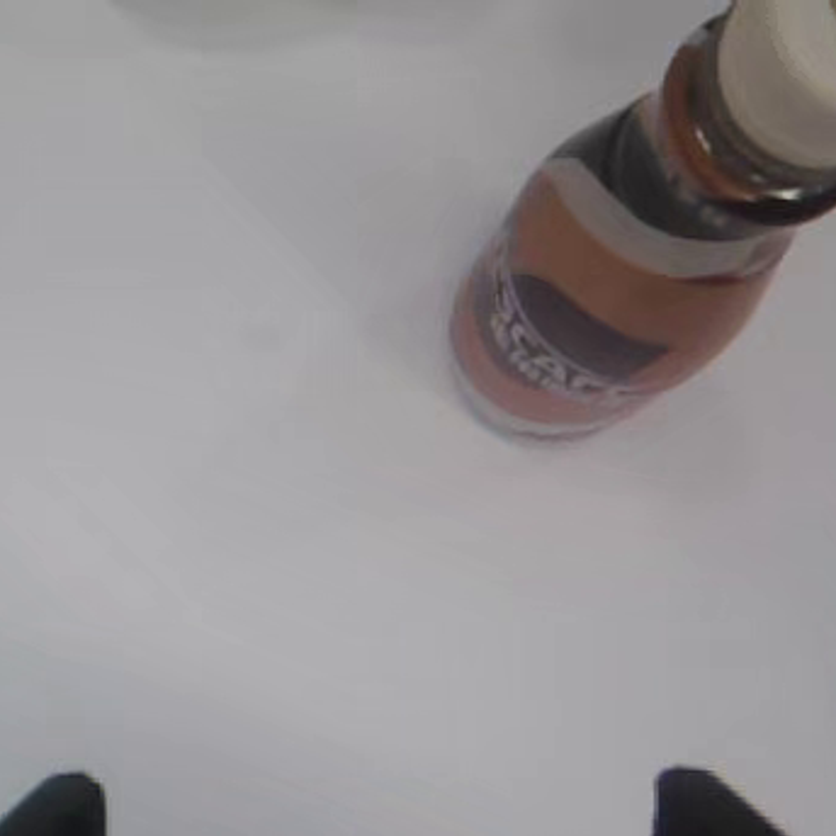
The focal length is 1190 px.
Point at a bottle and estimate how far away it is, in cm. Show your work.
Pixel: (635, 253)
Endpoints: (607, 117), (779, 260)
Apparent size = sqrt((779 - 607)^2 + (260 - 117)^2) = 224 px
Actual size: about 4.2 cm
Distance = focal length * actual size / apparent size = 1190 * 4.2 / 224 = 22.3 cm
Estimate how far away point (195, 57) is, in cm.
32.4
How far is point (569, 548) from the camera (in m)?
0.321
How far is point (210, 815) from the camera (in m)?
0.298
